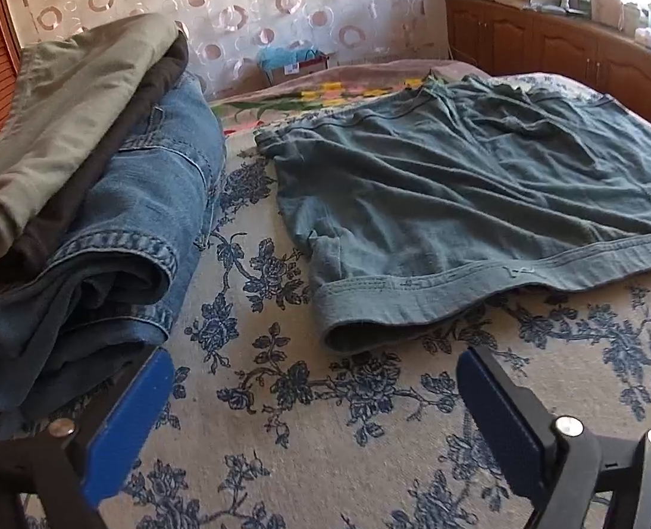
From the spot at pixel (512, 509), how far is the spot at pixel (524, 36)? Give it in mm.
1913
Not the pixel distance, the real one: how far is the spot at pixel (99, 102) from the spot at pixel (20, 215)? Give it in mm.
81
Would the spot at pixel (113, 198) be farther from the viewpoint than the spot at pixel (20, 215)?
yes
